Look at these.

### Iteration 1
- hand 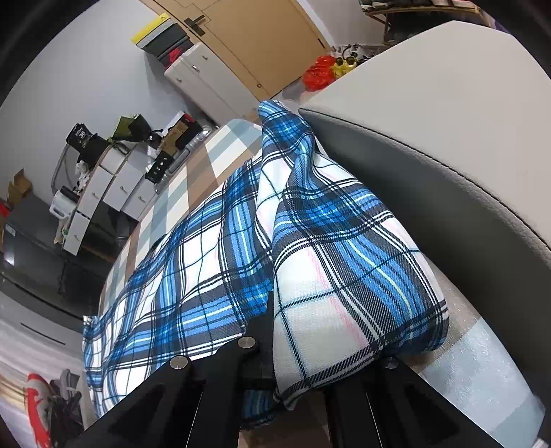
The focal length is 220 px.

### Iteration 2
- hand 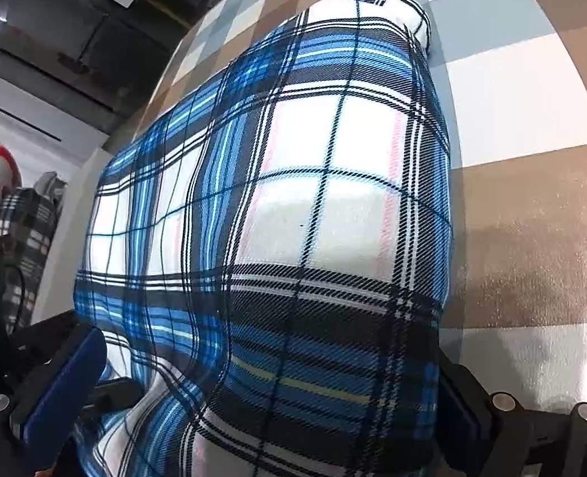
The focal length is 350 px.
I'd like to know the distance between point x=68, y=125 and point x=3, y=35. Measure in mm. ~861 millimeters
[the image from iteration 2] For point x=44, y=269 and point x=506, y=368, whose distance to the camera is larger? Looks like point x=44, y=269.
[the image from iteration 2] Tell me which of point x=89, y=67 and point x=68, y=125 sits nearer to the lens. I'd say point x=89, y=67.
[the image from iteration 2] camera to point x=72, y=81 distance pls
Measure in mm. Maybe 1665 millimeters.
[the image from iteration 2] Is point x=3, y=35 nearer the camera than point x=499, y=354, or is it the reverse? The nearer one is point x=499, y=354.
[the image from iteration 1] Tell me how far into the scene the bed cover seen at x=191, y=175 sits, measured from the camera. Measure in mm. It's roughly 398 millimeters from the lens.
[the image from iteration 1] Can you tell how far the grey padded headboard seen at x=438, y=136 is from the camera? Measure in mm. That's 77 millimeters.
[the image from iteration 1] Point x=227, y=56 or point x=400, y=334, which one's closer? Point x=400, y=334, I think.
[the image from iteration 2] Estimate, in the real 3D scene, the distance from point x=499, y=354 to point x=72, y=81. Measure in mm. Around 2324 millimeters, point to point.
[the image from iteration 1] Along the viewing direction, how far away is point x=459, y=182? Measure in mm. 65 millimeters, roughly.
